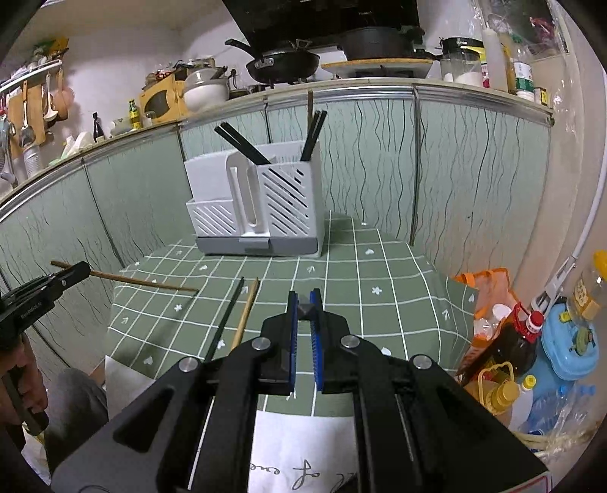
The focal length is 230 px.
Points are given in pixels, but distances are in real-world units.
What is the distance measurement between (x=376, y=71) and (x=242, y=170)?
29.05 inches

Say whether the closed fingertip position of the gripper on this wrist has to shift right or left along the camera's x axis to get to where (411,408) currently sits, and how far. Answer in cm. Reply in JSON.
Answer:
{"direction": "right", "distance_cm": 3.4}

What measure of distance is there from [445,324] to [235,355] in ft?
0.900

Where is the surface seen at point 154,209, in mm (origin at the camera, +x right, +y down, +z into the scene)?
(-586, -135, 797)

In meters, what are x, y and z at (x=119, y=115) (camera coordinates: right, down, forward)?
(-1.070, -0.750, 0.901)

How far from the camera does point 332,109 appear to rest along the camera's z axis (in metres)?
0.569

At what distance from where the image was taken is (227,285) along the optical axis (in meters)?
0.350

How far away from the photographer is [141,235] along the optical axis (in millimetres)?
754

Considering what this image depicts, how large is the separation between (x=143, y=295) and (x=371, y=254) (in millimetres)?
411

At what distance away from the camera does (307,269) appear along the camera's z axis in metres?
0.366

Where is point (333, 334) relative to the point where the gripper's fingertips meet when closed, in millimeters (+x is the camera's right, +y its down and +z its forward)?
(12, 0, -41)

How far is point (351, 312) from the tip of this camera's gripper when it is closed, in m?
0.173

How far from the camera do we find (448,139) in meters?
0.466

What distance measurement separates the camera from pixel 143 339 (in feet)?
0.855

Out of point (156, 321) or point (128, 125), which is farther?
point (128, 125)

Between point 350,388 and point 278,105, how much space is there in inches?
28.82

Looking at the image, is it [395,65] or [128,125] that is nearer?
[395,65]

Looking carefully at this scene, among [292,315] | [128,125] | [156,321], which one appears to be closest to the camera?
[292,315]

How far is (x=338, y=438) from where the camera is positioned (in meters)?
0.150

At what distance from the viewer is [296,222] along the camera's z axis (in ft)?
1.191

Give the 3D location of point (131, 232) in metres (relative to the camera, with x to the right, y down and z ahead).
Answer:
(-0.637, -0.039, 0.707)

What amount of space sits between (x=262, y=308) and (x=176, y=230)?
2.617ft

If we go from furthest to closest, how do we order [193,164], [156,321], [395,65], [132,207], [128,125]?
[128,125] → [132,207] → [395,65] → [193,164] → [156,321]

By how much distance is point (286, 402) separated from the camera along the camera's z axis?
0.623 feet

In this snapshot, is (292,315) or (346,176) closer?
(292,315)

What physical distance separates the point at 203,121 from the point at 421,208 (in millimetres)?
815

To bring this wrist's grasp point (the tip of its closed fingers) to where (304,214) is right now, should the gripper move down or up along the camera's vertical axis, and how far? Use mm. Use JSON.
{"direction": "up", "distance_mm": 79}
